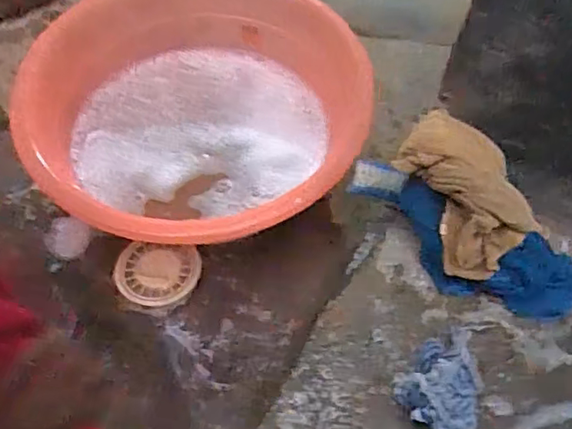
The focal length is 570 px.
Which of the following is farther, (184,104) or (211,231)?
(184,104)

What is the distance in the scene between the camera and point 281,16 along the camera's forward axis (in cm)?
85.6

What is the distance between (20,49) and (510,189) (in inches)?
29.78

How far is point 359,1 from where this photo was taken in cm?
116.4

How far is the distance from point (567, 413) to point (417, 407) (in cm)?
14.3

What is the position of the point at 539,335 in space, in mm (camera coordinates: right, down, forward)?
(244, 117, 549)

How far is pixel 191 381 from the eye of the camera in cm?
66.2

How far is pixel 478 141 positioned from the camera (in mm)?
532

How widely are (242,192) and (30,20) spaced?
1.491ft

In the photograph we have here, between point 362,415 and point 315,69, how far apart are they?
0.562 metres

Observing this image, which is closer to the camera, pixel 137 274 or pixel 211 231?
pixel 211 231

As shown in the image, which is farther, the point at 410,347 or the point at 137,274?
the point at 137,274

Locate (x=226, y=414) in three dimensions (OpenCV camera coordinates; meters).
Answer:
(-0.067, 0.224, 0.637)

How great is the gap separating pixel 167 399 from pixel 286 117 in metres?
0.426

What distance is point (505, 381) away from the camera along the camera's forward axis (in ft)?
1.711

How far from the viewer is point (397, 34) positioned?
1.014 meters

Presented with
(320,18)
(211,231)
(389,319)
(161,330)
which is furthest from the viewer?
(320,18)

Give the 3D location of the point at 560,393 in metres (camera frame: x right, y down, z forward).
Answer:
(0.250, 0.163, 0.519)

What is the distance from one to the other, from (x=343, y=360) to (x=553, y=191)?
27.9cm

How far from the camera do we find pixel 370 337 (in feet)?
1.780

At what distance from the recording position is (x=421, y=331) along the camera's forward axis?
1.803 feet

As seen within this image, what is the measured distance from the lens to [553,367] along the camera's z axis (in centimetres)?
53.4

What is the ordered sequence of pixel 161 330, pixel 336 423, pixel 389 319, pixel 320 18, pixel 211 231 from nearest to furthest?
pixel 336 423
pixel 389 319
pixel 211 231
pixel 161 330
pixel 320 18
